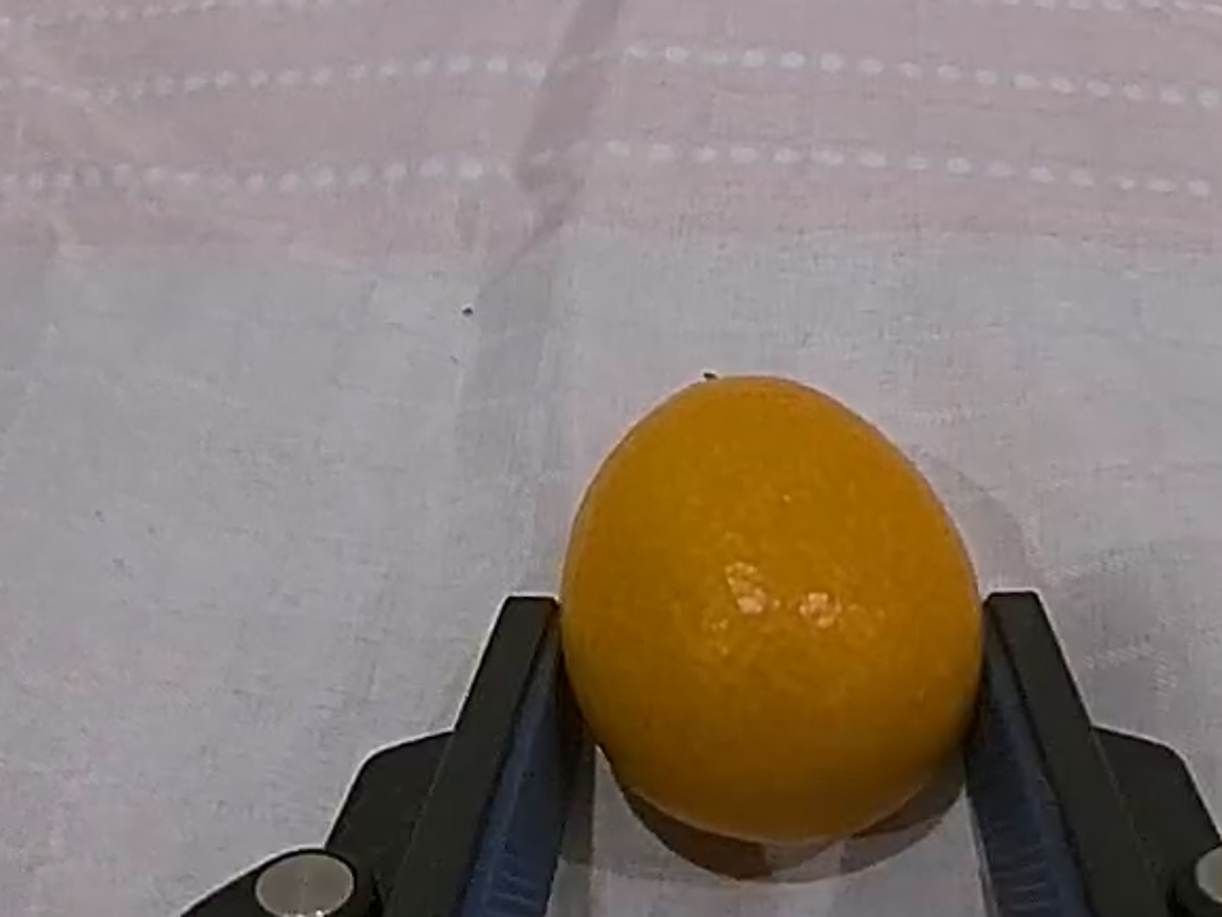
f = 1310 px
What width must the gripper clear to close on the orange citrus fruit at (x=769, y=603)? Answer: Approx. 3.5 centimeters.
If I'm looking through this camera, how far away is the orange citrus fruit at (x=769, y=603)? Answer: Approx. 9.7 centimeters.
